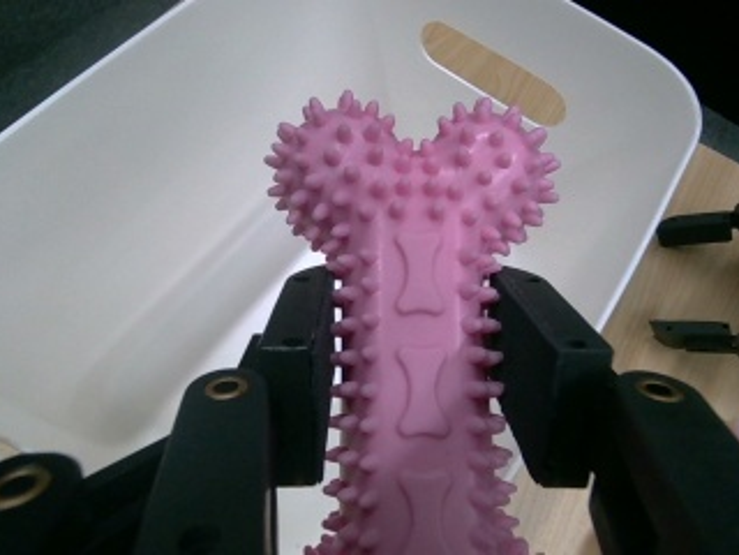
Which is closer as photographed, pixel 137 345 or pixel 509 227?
pixel 509 227

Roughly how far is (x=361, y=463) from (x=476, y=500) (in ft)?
0.06

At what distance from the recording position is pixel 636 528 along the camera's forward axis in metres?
0.06

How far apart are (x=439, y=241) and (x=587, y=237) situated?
0.637 ft

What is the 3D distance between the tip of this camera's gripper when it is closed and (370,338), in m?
0.03

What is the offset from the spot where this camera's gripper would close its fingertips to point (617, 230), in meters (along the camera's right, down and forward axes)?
(0.095, -0.027, 0.096)

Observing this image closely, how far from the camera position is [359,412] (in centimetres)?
8.0

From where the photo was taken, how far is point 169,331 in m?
0.28

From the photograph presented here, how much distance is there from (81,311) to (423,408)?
0.21m

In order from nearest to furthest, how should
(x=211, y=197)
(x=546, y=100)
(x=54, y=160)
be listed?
(x=54, y=160) < (x=211, y=197) < (x=546, y=100)

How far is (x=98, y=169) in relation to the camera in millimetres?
194

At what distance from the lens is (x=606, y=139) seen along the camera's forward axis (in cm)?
23.1

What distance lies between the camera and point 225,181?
267 millimetres

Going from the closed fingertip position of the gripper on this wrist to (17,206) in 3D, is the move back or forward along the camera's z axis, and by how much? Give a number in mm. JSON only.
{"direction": "forward", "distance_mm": 58}

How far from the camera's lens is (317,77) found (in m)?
0.27

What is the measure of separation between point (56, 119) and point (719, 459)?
0.644 ft

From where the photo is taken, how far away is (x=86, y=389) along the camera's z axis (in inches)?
9.74

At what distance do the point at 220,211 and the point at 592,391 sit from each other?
242 mm

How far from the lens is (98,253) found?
0.22 metres

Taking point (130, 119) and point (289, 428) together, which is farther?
point (130, 119)

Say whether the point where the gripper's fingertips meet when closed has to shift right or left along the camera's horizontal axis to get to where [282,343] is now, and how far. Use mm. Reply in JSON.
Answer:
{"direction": "left", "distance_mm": 21}

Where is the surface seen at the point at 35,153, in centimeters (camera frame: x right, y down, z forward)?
(-11.3, -4.2, 16.7)

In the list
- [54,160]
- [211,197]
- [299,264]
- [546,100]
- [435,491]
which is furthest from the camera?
[546,100]

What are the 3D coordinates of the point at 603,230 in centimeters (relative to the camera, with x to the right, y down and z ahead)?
(10.9, -2.2, 23.3)

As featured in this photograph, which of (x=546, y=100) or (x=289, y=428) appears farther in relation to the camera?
(x=546, y=100)

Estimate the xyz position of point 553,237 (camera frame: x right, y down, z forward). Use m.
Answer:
(0.104, -0.023, 0.284)

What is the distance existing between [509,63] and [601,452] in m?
0.38
